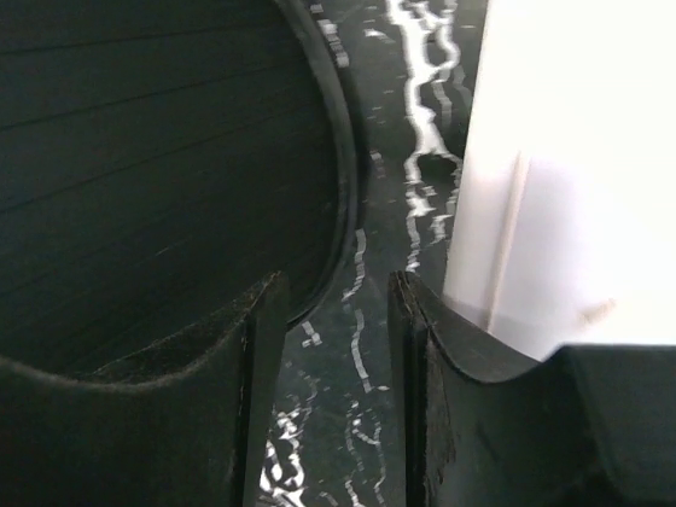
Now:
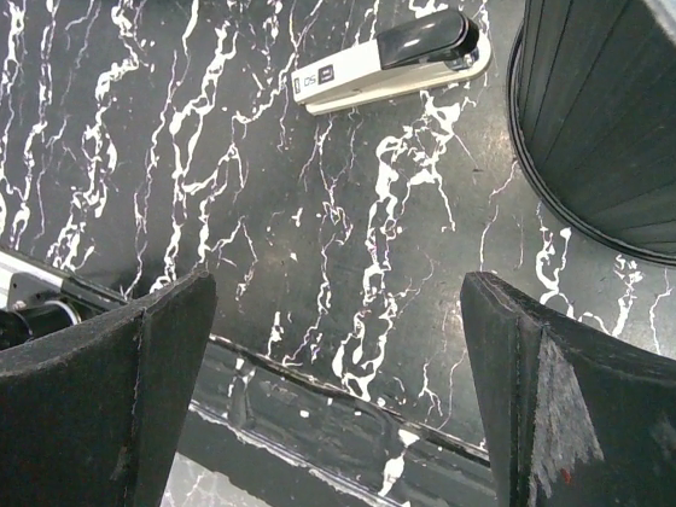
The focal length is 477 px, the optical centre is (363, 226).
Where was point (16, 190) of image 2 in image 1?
out of view
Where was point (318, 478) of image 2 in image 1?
out of view
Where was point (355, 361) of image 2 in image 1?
[278, 477]
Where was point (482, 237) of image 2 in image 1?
[354, 349]
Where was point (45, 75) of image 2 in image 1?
out of view
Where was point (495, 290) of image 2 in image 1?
on the gripper
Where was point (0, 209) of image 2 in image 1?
out of view
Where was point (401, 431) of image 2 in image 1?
out of view
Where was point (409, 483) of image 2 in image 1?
out of view
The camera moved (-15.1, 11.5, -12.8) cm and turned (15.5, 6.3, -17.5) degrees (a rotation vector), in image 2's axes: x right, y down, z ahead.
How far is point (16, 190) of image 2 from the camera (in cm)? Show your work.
In image 1: out of view, so can't triangulate
Estimated depth ≈ 54.0 cm
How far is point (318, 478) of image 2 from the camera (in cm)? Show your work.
In image 1: out of view, so can't triangulate
Estimated depth ≈ 40.9 cm
